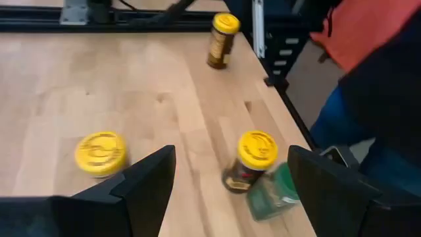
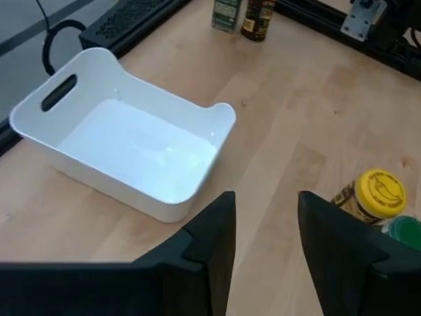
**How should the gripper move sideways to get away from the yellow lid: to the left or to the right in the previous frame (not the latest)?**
right

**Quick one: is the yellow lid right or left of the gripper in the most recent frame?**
right

